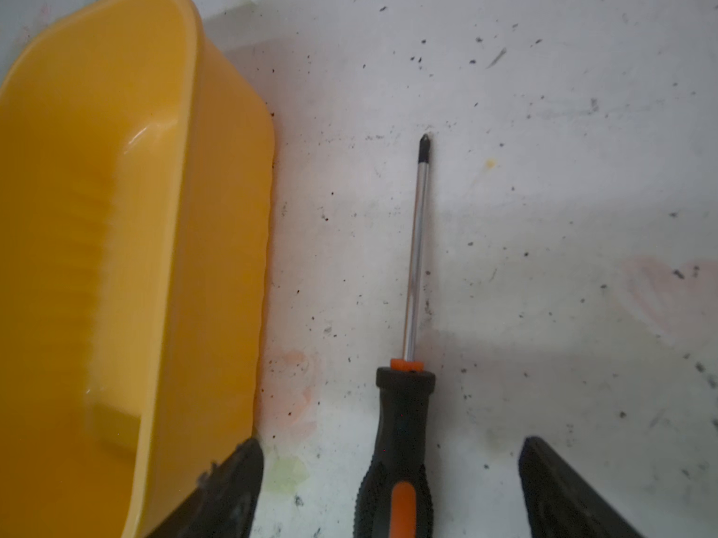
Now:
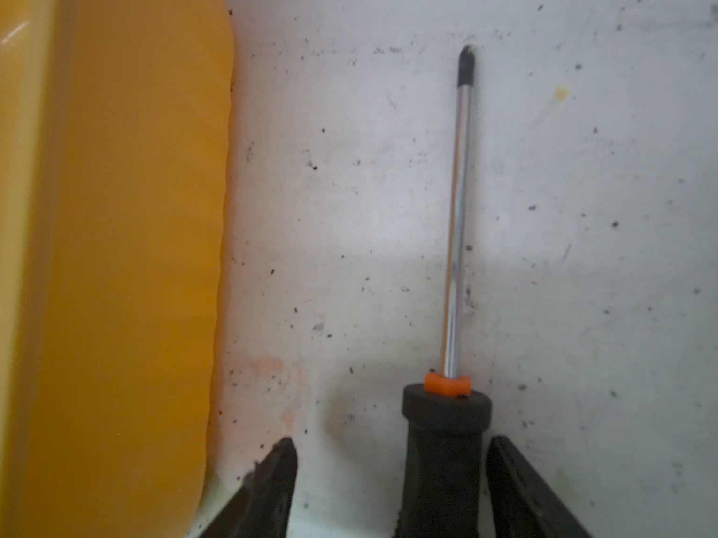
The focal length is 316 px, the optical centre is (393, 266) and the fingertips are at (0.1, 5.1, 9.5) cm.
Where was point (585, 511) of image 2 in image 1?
[507, 459]
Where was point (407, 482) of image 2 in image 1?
[377, 435]
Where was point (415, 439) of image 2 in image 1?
[382, 401]
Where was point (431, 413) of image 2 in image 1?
[392, 383]
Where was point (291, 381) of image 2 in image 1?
[309, 368]
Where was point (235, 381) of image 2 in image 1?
[273, 368]
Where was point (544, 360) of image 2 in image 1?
[479, 351]
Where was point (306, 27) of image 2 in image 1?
[322, 123]
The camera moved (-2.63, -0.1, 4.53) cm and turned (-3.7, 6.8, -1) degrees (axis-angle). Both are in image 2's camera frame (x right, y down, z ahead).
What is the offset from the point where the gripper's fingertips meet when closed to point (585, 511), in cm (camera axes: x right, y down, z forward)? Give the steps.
Match in image 1: (507, 459)
Lens distortion: small
Corrected for the turn = (507, 459) rotated by (3.7, -6.8, 1) degrees = (460, 428)
Disparity in x = 460 - 585 = -125 px
Pixels from centre = 460 - 393 = 67 px
Depth = (focal length · move right - pixels from centre · move ahead) / disparity = (316 · (-2.63) - 67 · 4.53) / (-125) = (-831.08 - 303.51) / (-125) = -1134.59 / (-125) = 9.1 cm
Right of the camera ≈ 5.6 cm
Down from the camera ≈ 6.6 cm
Offset = (right, down, depth) - fingertips = (5.6, 6.6, 9.1) - (0.1, 5.1, 9.5) = (5.5, 1.5, -0.4) cm
Would the fingertips close on that exact spot? no
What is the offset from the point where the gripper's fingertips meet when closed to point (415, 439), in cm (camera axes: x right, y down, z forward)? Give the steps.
Match in image 1: (382, 401)
Lens distortion: small
Corrected for the turn = (382, 401) rotated by (3.7, -6.8, 1) degrees = (343, 378)
Disparity in x = 343 - 415 = -72 px
Pixels from centre = 343 - 393 = -50 px
Depth = (focal length · move right - pixels from centre · move ahead) / disparity = (316 · (-2.63) - (-50) · 4.53) / (-72) = (-831.08 - (-226.5)) / (-72) = -604.58 / (-72) = 8.4 cm
Right of the camera ≈ 0.6 cm
Down from the camera ≈ 4.3 cm
Offset = (right, down, depth) - fingertips = (0.6, 4.3, 8.4) - (0.1, 5.1, 9.5) = (0.5, -0.8, -1.1) cm
Would the fingertips close on that exact spot? maybe
